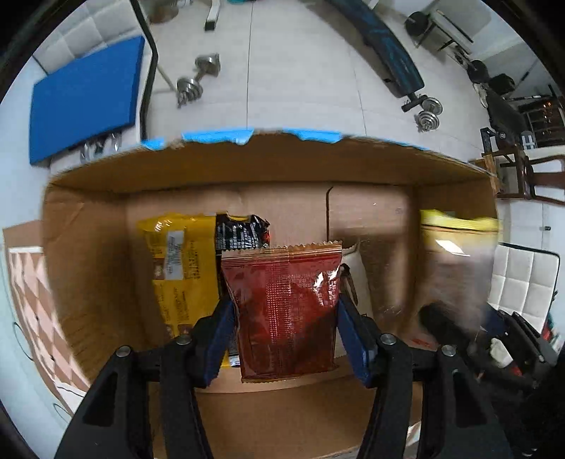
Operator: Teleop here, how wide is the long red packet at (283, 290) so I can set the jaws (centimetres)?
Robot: 5 centimetres
